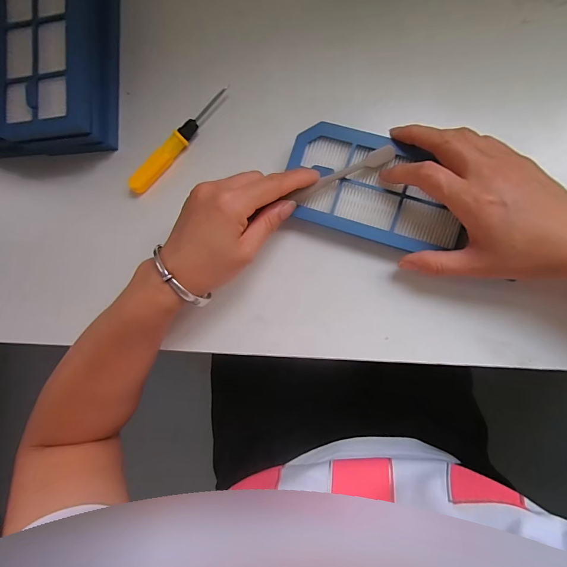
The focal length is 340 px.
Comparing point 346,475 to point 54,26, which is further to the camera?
point 54,26

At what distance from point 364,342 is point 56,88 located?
37.0cm

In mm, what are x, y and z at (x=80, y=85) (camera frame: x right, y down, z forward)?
(-186, -181, 309)

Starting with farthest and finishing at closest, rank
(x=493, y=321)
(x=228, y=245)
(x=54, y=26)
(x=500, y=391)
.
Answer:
(x=500, y=391) → (x=54, y=26) → (x=493, y=321) → (x=228, y=245)

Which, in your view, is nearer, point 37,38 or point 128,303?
point 128,303

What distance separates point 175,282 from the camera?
0.853 feet

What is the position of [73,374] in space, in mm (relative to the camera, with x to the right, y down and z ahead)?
(-178, 77, 287)

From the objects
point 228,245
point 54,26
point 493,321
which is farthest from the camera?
point 54,26

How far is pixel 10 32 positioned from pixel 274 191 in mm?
302

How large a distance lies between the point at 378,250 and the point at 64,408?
1.003 ft

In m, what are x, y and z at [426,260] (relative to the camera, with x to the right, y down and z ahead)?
(0.114, -0.019, 0.270)

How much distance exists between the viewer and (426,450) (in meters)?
0.416

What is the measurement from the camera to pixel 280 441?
0.448 meters

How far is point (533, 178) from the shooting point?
0.784 feet

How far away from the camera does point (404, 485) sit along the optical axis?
279 millimetres

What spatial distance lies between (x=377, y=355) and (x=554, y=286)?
0.504 feet

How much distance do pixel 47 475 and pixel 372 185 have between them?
1.240 ft

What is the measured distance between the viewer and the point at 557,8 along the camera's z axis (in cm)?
28.8

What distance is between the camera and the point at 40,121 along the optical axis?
311 mm

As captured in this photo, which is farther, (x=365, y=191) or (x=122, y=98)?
(x=122, y=98)

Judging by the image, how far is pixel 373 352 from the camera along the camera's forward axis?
305 mm

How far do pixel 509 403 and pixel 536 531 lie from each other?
1.142ft

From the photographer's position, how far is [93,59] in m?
0.323
